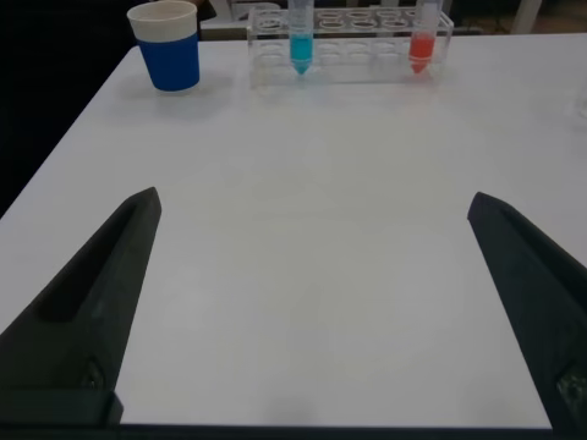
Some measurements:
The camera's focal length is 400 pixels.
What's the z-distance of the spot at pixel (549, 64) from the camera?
53.8 centimeters
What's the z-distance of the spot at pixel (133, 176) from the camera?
36.5 centimeters
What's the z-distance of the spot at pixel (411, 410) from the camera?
21.6 centimeters
